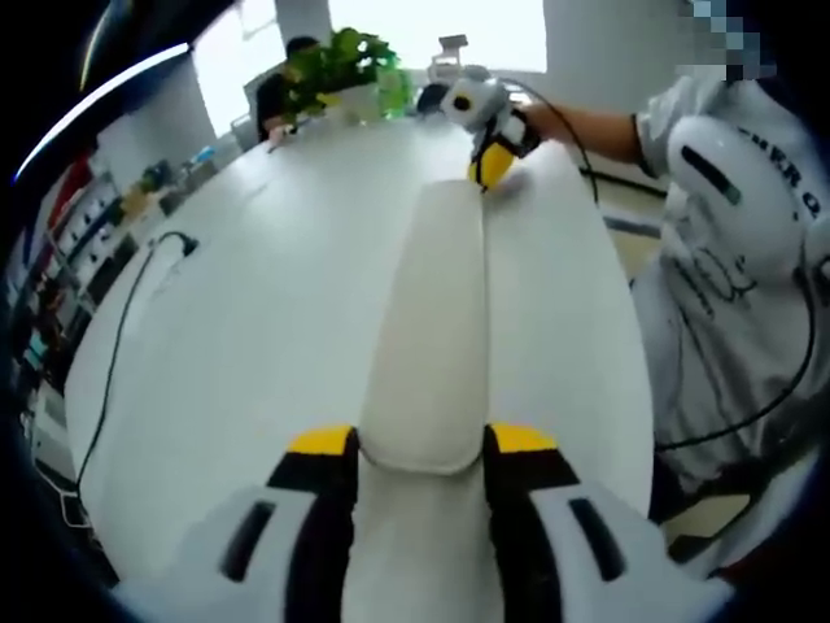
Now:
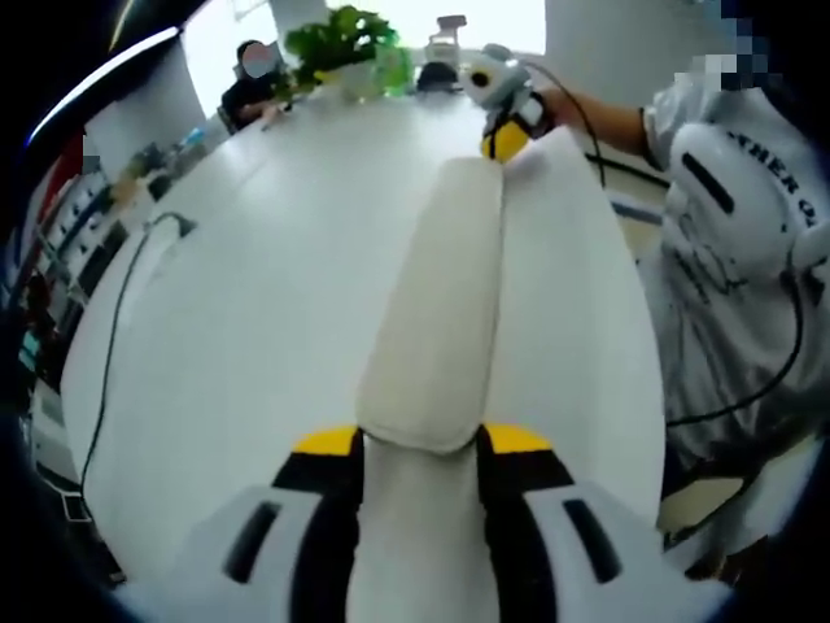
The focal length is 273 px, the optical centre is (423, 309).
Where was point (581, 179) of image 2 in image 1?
[571, 194]
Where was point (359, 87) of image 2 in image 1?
[362, 109]
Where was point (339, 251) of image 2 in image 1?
[331, 270]
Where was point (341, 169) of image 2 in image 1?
[339, 191]
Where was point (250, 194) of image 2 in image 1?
[254, 214]
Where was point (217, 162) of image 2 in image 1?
[223, 183]
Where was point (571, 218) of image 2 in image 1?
[560, 234]
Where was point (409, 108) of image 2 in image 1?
[408, 130]
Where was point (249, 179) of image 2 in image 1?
[253, 200]
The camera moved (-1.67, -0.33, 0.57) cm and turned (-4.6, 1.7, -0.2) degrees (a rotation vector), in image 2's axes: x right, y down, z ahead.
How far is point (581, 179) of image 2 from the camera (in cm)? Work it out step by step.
In image 1: (571, 194)
Lens distortion: too large to triangulate
Depth by eye ≈ 26.4 cm
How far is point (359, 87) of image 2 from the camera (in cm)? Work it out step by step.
In image 1: (362, 109)
Lens distortion: too large to triangulate
Depth by eye ≈ 58.1 cm
